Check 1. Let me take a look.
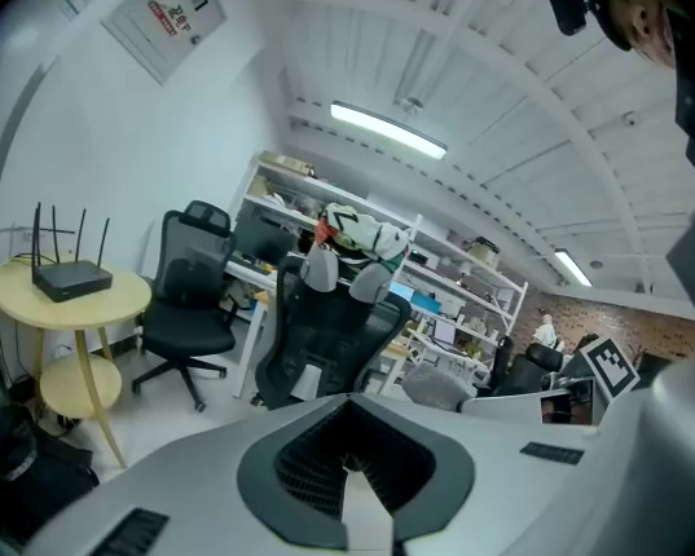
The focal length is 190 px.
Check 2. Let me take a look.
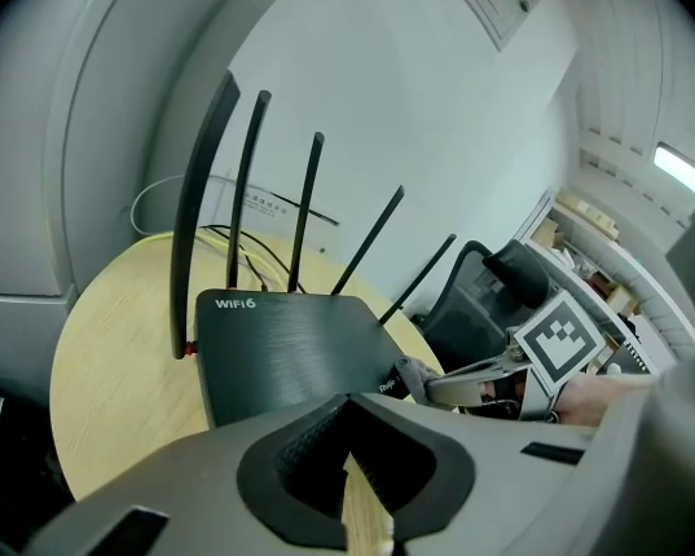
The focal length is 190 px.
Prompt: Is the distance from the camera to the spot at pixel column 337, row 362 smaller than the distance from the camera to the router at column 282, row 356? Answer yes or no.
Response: No

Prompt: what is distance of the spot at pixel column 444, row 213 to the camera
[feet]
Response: ~2 feet

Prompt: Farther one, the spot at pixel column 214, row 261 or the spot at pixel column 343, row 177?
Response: The spot at pixel column 343, row 177

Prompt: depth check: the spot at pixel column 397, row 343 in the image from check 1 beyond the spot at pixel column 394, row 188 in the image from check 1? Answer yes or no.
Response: No

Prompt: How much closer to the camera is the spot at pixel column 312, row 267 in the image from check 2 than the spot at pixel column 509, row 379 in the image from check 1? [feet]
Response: 3 feet

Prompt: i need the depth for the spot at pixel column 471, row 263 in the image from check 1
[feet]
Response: ~8 feet

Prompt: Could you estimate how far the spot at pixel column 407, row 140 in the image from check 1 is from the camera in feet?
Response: ~6 feet

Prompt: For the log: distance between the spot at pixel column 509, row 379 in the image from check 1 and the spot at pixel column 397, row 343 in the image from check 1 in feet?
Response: ~4 feet

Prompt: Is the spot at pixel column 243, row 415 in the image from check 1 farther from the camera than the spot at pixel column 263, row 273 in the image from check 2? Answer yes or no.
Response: Yes

